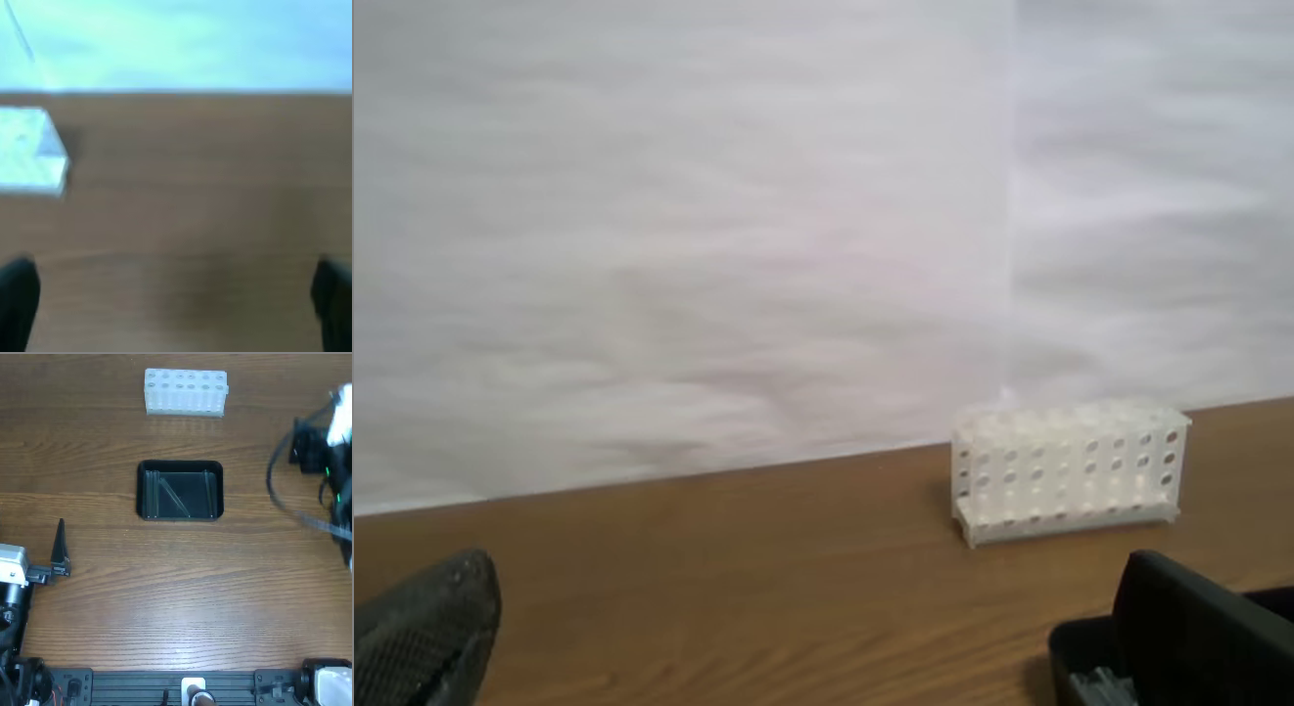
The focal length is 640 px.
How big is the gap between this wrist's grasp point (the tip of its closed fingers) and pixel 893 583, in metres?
0.419

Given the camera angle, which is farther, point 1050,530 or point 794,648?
point 1050,530

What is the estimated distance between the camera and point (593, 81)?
53.1 centimetres

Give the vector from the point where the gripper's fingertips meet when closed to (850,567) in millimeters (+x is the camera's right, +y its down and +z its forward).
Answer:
(24, 136, 412)

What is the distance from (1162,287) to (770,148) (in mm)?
437

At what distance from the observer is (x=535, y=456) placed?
628 millimetres

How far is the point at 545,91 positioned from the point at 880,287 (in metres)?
0.345

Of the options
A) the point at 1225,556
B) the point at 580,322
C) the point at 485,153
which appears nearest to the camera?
the point at 1225,556

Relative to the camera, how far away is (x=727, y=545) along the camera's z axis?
544mm

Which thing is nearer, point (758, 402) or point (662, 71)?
point (662, 71)

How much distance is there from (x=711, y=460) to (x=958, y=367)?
275 mm

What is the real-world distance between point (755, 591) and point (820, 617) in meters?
0.060

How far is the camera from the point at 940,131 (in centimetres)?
59.0

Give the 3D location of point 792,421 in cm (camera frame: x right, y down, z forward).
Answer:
(-3.4, 7.0, 65.9)

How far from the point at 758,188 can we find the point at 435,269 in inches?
11.82

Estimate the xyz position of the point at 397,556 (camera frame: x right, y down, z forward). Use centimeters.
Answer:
(-38.4, 18.3, 55.4)

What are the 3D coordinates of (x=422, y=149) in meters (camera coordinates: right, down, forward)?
(-0.344, -0.173, 0.526)

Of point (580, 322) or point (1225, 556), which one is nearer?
point (1225, 556)

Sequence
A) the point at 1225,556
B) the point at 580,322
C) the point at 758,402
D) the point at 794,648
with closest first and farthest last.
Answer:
the point at 794,648, the point at 1225,556, the point at 580,322, the point at 758,402

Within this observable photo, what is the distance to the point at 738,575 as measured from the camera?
19.98 inches

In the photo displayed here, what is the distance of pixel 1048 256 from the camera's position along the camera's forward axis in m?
0.649

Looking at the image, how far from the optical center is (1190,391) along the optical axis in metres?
0.732

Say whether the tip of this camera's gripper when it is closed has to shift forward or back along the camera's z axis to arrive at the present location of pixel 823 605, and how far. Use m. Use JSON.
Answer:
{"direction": "forward", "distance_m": 0.373}

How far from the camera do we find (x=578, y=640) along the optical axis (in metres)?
0.446

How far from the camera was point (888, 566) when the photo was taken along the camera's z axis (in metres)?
0.508

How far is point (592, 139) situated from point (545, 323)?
0.175 m

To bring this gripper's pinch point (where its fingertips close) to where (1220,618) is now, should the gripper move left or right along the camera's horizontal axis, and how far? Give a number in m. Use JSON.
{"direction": "right", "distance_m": 0.049}
